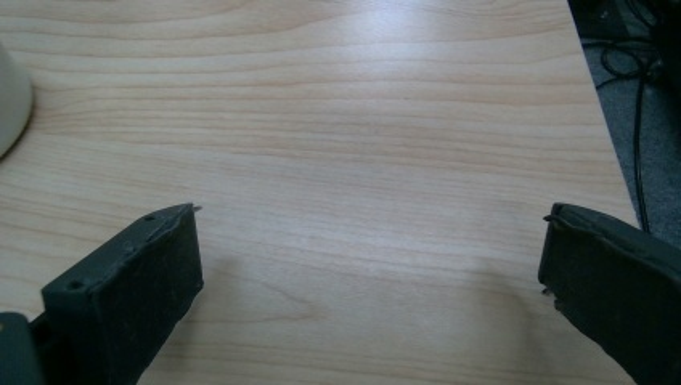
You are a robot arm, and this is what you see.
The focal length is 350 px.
- For this image, determine the depth of the point at [326, 326]. Measure in cm. Use a full sentence.
- In camera coordinates, the point at [326, 326] has a depth of 9.5 cm.
- Of the two, the point at [281, 366] and the point at [159, 201], which is closest to the camera? Use a full sentence.
- Looking at the point at [281, 366] and the point at [159, 201], what sits nearer the lens is the point at [281, 366].
- Depth to the point at [513, 68], please. Measure in cm. Use a full sentence.
- The estimated depth of the point at [513, 68] from the camera is 14.2 cm.
